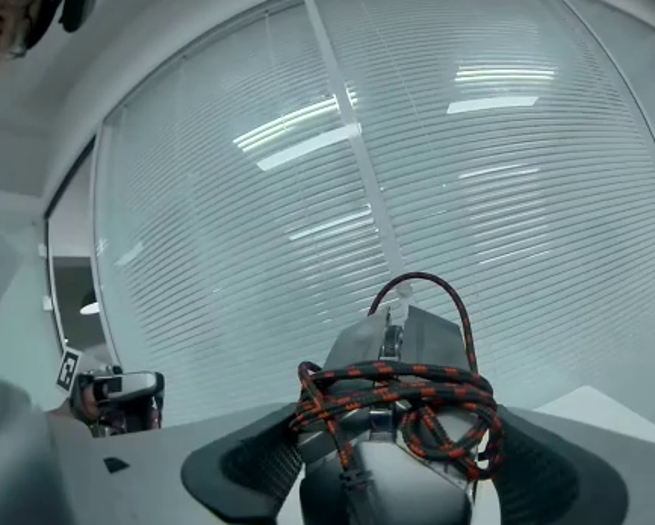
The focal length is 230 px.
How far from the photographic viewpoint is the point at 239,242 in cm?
65.5

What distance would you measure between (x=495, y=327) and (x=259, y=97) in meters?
0.985

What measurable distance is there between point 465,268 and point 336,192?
1.247 feet

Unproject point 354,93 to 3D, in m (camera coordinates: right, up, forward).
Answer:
(0.052, 0.480, 0.581)

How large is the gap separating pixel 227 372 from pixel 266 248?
38.7cm

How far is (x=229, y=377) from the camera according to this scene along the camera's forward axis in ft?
2.110

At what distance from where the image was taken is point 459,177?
1.672 feet

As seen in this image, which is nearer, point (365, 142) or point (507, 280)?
point (507, 280)

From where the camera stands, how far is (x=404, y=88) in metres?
0.564

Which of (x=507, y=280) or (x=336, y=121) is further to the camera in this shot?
(x=336, y=121)

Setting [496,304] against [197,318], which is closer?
[496,304]

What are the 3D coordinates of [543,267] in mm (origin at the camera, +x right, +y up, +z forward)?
(562, 4, 431)

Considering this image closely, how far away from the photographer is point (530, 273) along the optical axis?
1.448 ft

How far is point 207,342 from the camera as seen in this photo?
0.668 m

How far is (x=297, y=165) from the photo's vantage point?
0.628 meters

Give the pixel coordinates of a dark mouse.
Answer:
[386, 521]

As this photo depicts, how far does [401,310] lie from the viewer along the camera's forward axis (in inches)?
20.55

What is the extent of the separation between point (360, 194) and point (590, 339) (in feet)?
2.656
